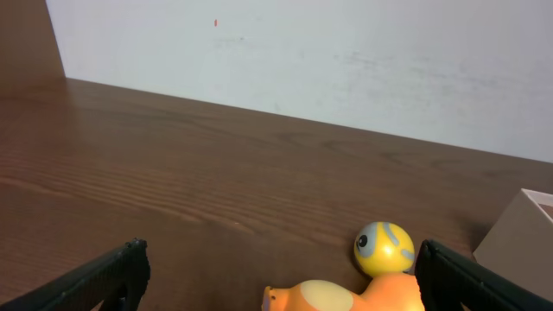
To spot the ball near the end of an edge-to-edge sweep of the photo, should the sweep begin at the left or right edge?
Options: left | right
left
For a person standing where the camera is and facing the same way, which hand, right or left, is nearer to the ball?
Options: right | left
right
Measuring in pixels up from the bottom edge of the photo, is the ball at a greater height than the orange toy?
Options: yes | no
yes
